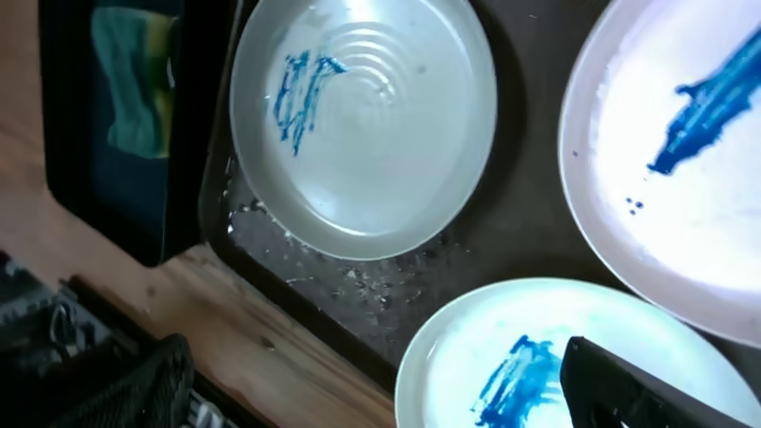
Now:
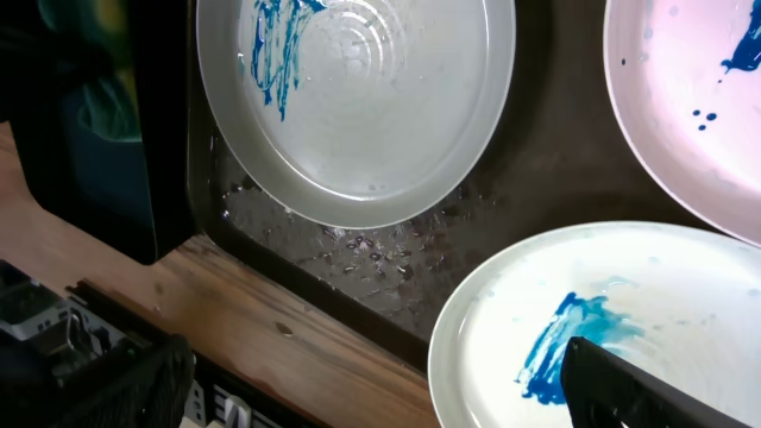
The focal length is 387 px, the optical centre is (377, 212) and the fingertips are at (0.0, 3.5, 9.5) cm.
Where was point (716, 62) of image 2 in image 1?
[642, 164]
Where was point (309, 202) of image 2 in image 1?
[308, 230]
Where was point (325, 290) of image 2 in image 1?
[311, 310]
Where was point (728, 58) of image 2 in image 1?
[651, 163]
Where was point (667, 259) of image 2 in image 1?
[603, 315]
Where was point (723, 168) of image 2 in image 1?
[648, 246]
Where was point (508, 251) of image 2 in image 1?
[475, 293]
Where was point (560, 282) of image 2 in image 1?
[516, 325]
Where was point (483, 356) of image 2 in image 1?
[444, 384]
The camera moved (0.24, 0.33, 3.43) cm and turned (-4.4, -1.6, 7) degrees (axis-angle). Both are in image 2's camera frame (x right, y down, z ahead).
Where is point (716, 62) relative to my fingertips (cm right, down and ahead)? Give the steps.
Match in image 1: (642, 164)
Lens distortion: small
Corrected for the turn = (642, 164) rotated by (4.4, 1.6, -7) degrees = (653, 98)
Parallax in x = 653 - 716 = -63 px
Pixels from centre = 653 - 377 = 276 px
Depth = (focal length * move right - pixels from centre * move ahead) / parallax = (387 * 0.24 - 276 * 3.43) / (-63) = (92.88 - 946.68) / (-63) = -853.8 / (-63) = 13.6 cm
Right of the camera ~ 12.1 cm
Down from the camera ~ -5.3 cm
Offset = (right, down, depth) - fingertips = (12.1, -5.3, 13.6) - (0.0, 3.5, 9.5) = (12.1, -8.8, 4.1) cm
Is that point where the fingertips would close? no
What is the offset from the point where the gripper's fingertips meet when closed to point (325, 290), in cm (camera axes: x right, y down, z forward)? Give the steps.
Match in image 1: (311, 310)
Lens distortion: small
Corrected for the turn = (311, 310) rotated by (4.4, 1.6, -7) degrees = (333, 285)
Parallax in x = 333 - 325 = 8 px, too small to triangulate
Depth by eye ~ 27.7 cm
Right of the camera = (x - centre x) * depth / focal length = (325 - 377) * 27.7 / 387 = -3.7 cm
Down from the camera = (y - centre y) * depth / focal length = (290 - 212) * 27.7 / 387 = 5.6 cm
Offset = (right, down, depth) - fingertips = (-3.7, 5.6, 27.7) - (0.0, 3.5, 9.5) = (-3.7, 2.1, 18.2) cm
Is that point where the fingertips would close? no
